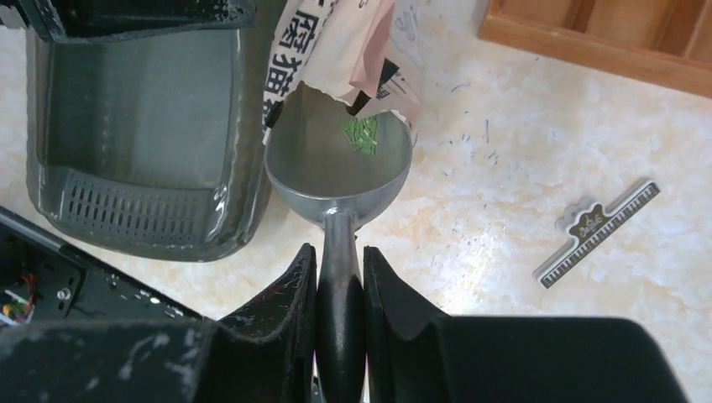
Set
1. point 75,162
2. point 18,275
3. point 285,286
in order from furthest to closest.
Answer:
point 18,275, point 75,162, point 285,286

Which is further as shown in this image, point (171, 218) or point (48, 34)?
point (171, 218)

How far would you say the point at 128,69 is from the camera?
1.420 feet

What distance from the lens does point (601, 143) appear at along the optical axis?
366 mm

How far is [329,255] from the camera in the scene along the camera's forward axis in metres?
0.138

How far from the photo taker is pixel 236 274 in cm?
42.8

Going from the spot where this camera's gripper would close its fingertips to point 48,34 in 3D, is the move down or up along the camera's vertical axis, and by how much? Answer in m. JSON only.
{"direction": "up", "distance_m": 0.088}

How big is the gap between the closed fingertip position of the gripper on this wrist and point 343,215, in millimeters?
24

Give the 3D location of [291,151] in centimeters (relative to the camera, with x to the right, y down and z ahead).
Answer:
(-3.7, -3.0, 20.9)

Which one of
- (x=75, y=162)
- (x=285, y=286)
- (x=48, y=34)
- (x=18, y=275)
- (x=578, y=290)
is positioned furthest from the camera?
(x=18, y=275)

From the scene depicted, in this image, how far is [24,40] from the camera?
457 millimetres

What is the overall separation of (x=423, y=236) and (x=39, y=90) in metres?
0.430

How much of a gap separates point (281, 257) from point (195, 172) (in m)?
0.143

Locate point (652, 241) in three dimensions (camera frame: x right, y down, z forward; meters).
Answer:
(0.300, 0.038, 0.363)

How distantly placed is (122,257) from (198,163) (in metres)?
0.158

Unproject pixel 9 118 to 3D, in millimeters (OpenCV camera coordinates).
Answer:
(-449, -110, 465)

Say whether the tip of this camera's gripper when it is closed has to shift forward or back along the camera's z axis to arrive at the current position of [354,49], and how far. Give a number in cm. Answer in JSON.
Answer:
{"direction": "forward", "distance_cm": 2.7}

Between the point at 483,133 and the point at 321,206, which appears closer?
the point at 321,206

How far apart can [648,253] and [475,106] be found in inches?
9.07

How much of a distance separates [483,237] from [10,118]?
60.6 cm

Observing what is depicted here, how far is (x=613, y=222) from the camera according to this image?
0.359 m

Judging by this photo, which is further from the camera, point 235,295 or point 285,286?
point 235,295

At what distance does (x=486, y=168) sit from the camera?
383mm

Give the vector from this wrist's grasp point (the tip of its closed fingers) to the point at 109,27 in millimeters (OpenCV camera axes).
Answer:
(-101, -96, 4)

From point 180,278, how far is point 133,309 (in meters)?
0.077

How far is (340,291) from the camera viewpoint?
0.121 m

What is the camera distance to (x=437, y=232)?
1.289 feet
